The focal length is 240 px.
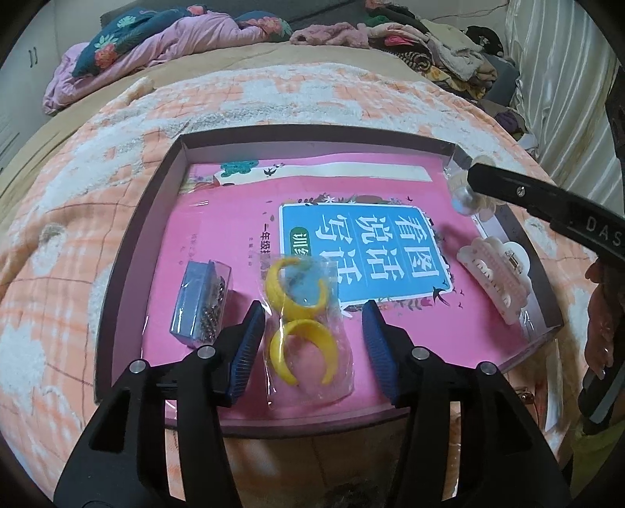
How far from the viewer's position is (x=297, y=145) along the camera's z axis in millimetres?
218

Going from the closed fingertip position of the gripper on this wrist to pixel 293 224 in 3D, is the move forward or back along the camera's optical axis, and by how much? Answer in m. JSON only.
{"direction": "forward", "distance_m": 0.042}

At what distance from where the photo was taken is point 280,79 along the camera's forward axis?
16.10 inches

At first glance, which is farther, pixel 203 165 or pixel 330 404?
pixel 203 165

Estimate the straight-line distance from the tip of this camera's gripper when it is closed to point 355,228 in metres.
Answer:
0.074

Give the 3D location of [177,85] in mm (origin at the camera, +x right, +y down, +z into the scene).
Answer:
(-325, -396, 417)

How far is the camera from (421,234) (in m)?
0.180

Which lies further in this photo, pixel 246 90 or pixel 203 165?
pixel 246 90

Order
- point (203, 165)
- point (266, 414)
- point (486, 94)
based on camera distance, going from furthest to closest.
1. point (486, 94)
2. point (203, 165)
3. point (266, 414)

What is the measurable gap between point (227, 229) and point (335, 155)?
130mm

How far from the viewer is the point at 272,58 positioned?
60.6cm

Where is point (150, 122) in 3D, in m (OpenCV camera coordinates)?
(-0.256, -0.201, 0.280)

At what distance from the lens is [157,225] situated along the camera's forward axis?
15.3 cm

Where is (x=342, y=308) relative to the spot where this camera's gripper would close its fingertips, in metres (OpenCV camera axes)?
(0.019, 0.001, 0.009)

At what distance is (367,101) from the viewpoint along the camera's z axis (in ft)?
1.222

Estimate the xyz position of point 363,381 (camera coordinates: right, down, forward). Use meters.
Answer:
(0.028, 0.074, 0.117)

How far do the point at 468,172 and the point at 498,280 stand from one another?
0.280ft

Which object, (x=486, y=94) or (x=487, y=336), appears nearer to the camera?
(x=487, y=336)

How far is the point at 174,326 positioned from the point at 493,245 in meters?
0.212

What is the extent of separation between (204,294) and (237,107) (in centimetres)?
31.4

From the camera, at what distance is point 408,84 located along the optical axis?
502 millimetres

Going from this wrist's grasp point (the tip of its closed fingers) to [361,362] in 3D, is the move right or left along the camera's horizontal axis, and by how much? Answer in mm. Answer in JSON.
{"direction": "right", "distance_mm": 28}

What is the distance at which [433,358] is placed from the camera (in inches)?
2.77

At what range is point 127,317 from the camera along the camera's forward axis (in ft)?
0.347

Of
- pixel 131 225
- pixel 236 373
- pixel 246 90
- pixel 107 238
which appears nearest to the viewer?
pixel 236 373

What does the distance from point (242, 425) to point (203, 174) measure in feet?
0.679

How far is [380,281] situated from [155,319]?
5.85 inches
